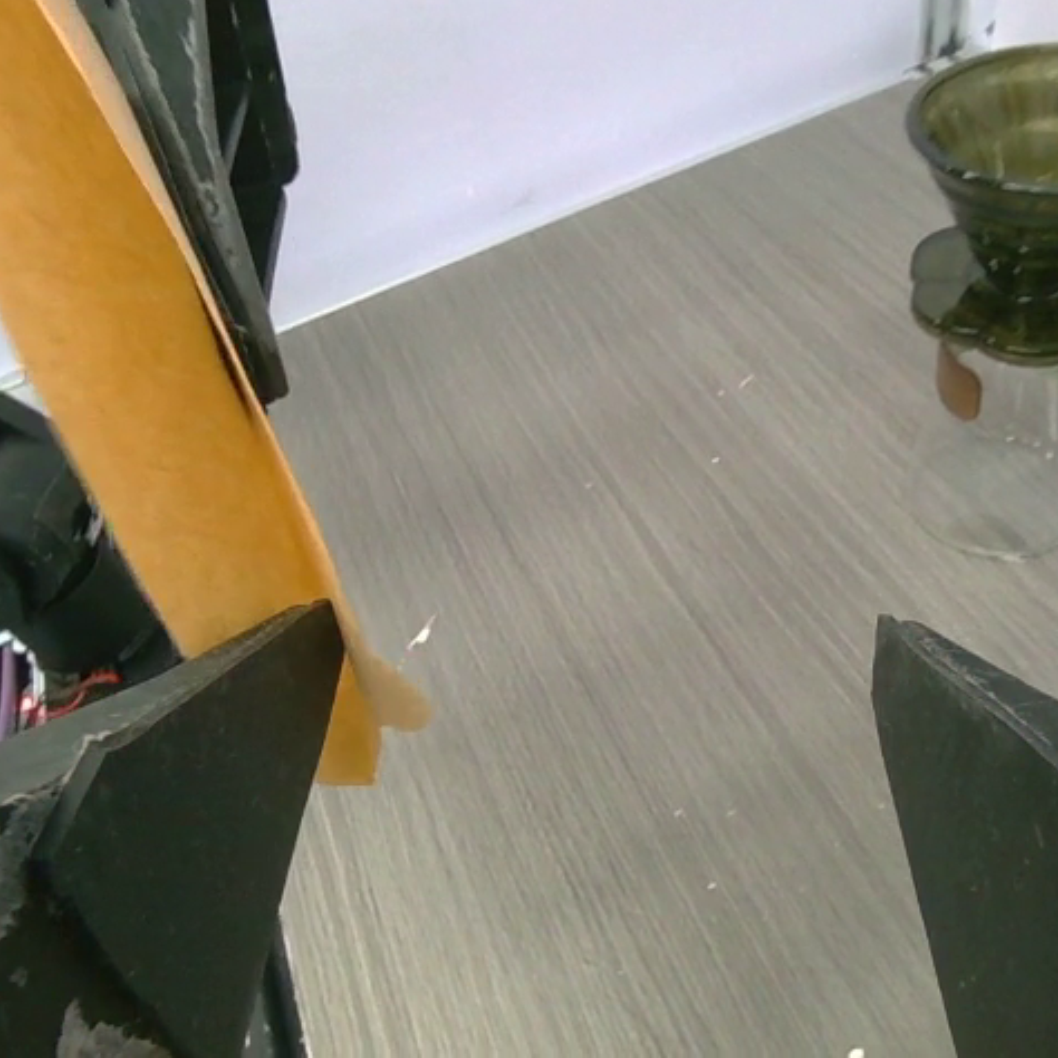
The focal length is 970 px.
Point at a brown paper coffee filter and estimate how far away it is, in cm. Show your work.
Location: (83, 253)
Endpoints: (56, 427), (218, 346)
Size in the image = sqrt((218 - 56)**2 + (427 - 346)**2) = 181 px
True size ~ 2.0 cm
Depth = focal length * true size / size in the image = 970 * 2.0 / 181 = 10.7 cm
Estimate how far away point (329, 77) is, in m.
0.670
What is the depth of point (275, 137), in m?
0.215
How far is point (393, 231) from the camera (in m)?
0.766
